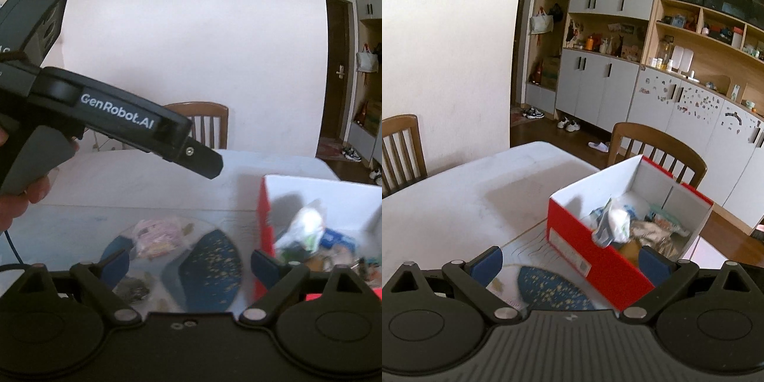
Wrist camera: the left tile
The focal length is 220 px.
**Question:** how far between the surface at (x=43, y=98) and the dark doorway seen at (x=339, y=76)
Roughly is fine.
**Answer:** roughly 3277 mm

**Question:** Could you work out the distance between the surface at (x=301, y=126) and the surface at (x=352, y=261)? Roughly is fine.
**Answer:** roughly 1205 mm

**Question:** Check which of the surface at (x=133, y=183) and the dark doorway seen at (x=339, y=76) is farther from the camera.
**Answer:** the dark doorway seen at (x=339, y=76)

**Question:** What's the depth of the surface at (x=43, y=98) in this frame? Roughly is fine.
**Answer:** roughly 82 mm

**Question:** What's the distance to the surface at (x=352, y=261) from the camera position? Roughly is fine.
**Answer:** roughly 208 mm

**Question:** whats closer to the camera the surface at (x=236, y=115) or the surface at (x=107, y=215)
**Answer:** the surface at (x=107, y=215)

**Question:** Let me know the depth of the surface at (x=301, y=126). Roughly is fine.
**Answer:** roughly 1194 mm

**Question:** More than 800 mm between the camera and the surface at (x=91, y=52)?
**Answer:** yes

